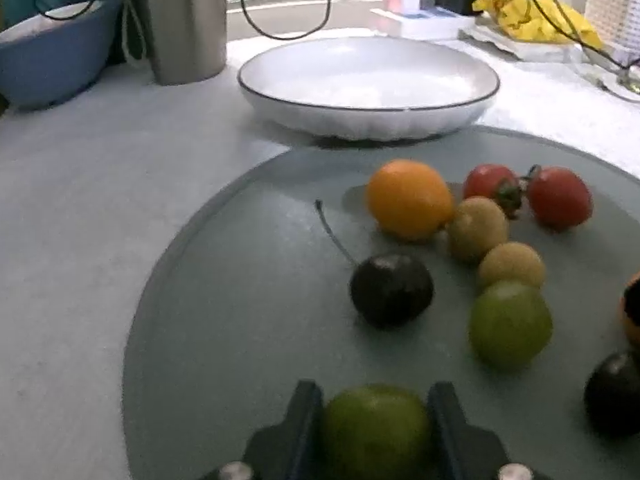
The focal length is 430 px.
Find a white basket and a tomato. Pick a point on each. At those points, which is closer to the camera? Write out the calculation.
White basket: at (630, 19), depth ~ 37.9 cm
Tomato: at (492, 181), depth ~ 17.8 cm
Compare the depths: 17.8 < 37.9
Closer to the camera: tomato
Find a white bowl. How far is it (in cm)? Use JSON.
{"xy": [349, 88], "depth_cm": 29.0}
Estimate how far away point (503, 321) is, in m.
0.13
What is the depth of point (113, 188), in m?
0.20
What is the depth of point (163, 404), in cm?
12.6
